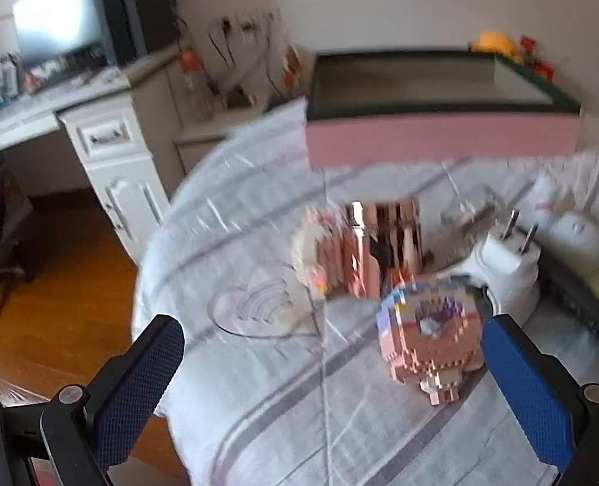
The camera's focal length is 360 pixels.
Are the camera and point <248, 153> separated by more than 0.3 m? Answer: yes
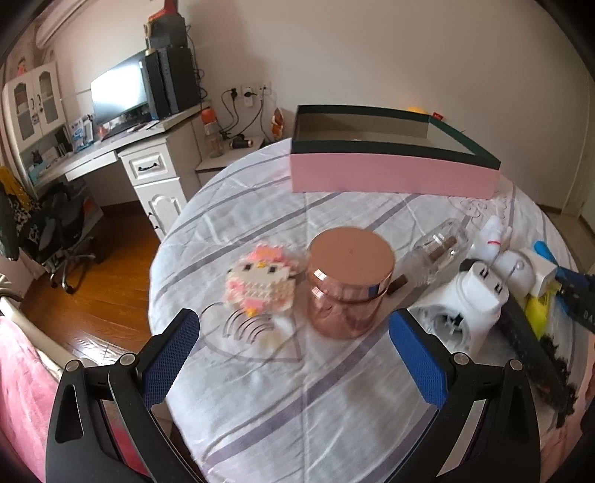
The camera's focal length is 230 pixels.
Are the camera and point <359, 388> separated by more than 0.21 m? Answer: no
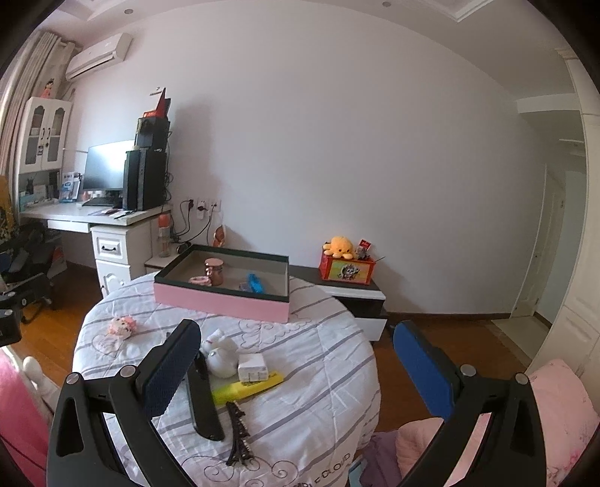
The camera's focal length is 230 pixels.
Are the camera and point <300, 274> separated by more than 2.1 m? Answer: no
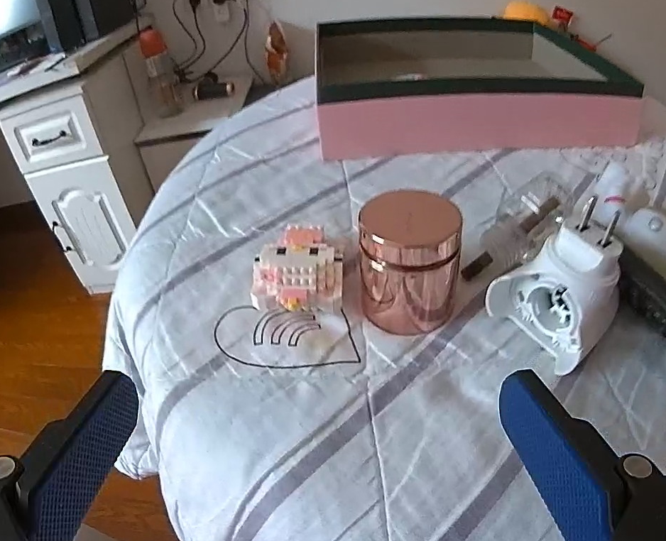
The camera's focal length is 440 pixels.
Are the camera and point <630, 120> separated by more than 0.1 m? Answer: yes
